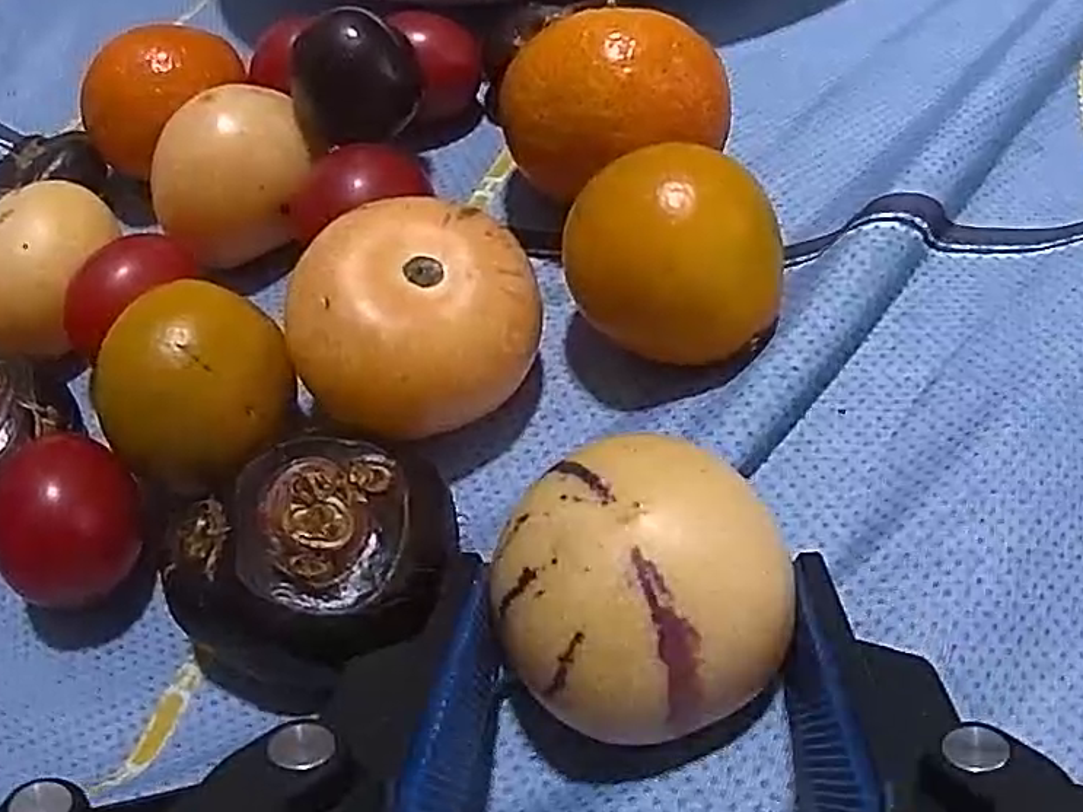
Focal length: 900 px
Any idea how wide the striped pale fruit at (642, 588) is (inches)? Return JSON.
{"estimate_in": 1.5}

